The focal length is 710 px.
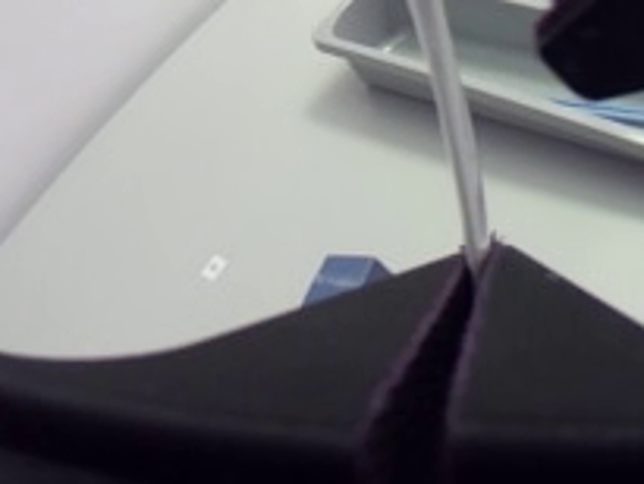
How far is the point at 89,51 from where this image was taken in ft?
2.25

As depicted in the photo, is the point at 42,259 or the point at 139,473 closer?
the point at 139,473

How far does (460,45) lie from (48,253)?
41.3 cm

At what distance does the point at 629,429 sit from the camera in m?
0.04

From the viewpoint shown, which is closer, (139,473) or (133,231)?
(139,473)

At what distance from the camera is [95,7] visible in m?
0.67

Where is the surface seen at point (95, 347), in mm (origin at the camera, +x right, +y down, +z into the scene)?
(-179, 87, 538)

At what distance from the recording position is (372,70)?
1.740 feet

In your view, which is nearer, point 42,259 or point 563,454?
point 563,454

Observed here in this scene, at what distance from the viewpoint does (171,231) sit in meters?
0.57

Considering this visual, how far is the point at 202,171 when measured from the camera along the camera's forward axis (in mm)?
598

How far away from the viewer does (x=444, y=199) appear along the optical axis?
46.9cm

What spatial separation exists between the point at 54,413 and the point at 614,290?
14.87 inches

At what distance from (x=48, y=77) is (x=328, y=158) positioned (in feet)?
1.06

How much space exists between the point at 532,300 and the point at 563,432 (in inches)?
1.63

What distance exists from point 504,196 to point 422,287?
14.74 inches

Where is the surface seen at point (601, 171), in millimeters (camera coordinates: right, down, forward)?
(175, -42, 423)

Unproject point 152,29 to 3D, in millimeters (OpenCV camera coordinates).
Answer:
(-188, -214, 725)

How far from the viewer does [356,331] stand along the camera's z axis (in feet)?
0.24

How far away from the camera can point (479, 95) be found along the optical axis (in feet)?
1.45

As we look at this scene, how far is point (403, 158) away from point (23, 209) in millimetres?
422
